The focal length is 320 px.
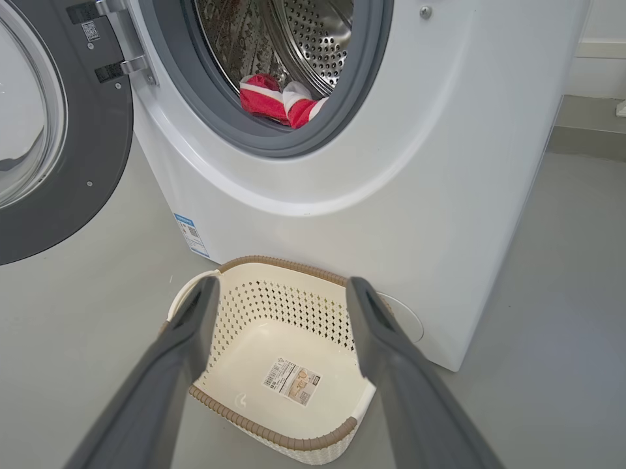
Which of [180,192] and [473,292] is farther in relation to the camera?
[180,192]

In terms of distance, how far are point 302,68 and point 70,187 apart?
1.704 ft

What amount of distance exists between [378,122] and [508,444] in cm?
42.6

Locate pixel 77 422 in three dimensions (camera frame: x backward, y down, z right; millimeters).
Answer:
(-453, 310, -387)

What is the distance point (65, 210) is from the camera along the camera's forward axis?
44.3cm

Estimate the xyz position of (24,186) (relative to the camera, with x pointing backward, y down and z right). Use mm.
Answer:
(-390, -68, -392)

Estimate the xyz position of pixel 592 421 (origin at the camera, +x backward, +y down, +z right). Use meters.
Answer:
(-0.423, 0.241, 0.362)

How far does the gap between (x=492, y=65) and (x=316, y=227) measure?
0.829 ft

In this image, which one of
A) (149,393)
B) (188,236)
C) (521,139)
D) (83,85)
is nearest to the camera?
(149,393)

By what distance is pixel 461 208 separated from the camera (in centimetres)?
31.4

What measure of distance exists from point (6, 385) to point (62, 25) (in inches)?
25.12

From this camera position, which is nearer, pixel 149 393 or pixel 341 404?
pixel 149 393

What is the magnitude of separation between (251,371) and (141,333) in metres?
0.261

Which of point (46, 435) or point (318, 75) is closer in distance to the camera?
point (46, 435)

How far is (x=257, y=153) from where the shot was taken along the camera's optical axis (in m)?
0.445

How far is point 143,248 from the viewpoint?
2.691ft

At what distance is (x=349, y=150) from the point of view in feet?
1.198

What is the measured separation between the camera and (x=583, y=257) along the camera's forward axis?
0.657m

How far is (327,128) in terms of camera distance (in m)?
0.362

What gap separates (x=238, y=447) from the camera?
418 millimetres

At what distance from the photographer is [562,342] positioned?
51.8 centimetres

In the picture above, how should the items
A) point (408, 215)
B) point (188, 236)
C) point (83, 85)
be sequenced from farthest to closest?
1. point (188, 236)
2. point (83, 85)
3. point (408, 215)

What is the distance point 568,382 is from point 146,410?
594 millimetres
